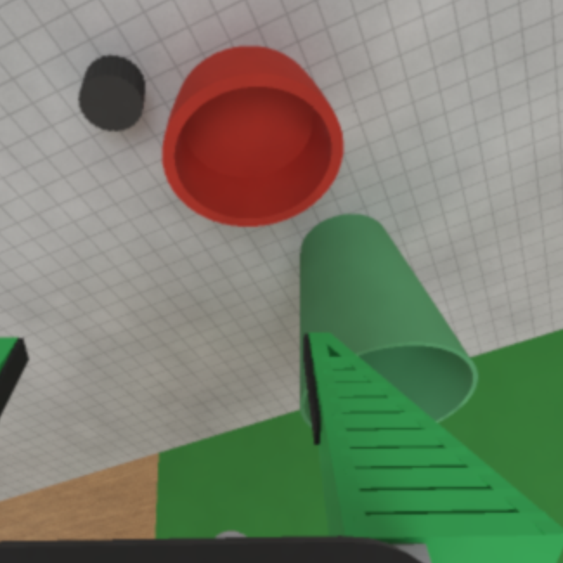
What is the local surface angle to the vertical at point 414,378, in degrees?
8
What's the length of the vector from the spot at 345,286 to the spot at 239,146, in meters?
0.068
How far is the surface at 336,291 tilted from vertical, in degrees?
9
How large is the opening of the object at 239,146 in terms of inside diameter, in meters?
0.055
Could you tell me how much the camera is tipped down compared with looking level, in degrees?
42
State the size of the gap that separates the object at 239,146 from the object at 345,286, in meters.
0.030
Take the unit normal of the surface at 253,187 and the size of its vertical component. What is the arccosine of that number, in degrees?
82
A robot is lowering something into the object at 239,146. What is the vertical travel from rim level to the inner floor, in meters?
0.023
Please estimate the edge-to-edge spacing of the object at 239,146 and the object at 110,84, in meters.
0.009
